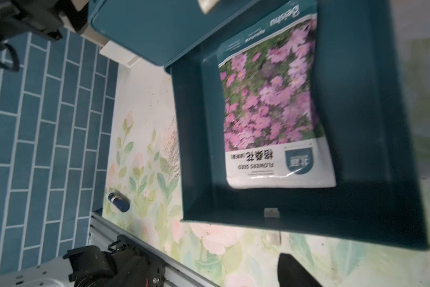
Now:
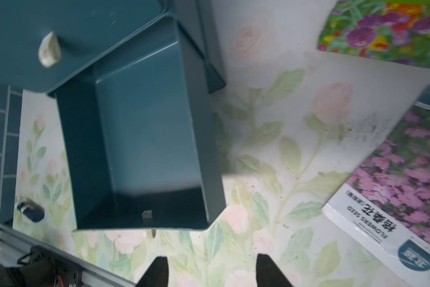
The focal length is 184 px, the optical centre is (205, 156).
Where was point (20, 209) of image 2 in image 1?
[110, 199]
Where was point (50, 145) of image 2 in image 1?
[137, 140]
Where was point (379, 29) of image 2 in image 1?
out of view
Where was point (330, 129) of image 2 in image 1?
out of view
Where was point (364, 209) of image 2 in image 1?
out of view
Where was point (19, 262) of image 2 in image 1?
[109, 248]
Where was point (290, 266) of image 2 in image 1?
out of view
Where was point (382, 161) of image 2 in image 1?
out of view
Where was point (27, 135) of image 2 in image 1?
[117, 132]
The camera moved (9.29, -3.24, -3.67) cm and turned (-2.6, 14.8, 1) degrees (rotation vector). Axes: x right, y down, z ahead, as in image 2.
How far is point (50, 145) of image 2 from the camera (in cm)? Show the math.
Match in image 1: (137, 140)
Lens distortion: small
With the camera's turn undone = (137, 140) rotated by (2.6, -14.8, -1) degrees = (75, 130)
Shift in x = 75 - 50 = 25 px
Pixels from centre = 75 - 205 = -130 px
Depth = (focal length · move right - pixels from centre · move ahead) / shift = (184 · 9.29 - (-130) · (-3.67)) / 25 = (1709.36 - 477.1) / 25 = 1232.26 / 25 = 49.3 cm
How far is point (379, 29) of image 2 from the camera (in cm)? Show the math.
Match in image 1: out of view, so can't triangulate
Depth ≈ 20.9 cm
